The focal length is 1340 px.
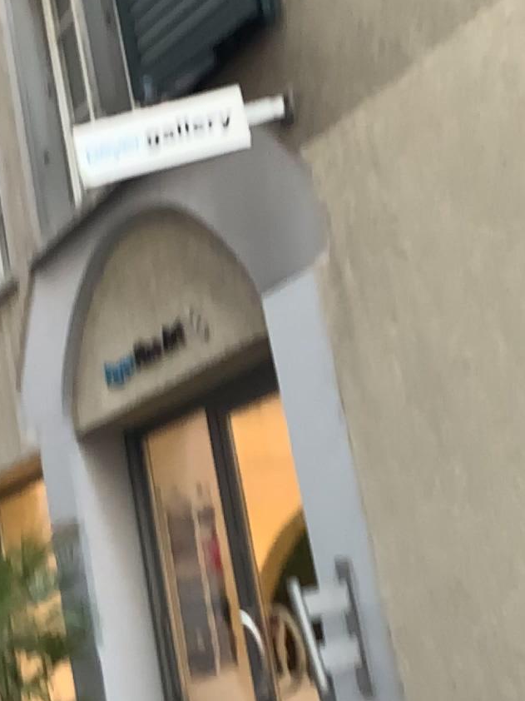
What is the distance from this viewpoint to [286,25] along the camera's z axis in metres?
4.19

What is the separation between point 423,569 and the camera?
377 cm

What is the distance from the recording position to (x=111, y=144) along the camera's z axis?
14.6 ft

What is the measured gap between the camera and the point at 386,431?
389cm

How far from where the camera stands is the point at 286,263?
169 inches
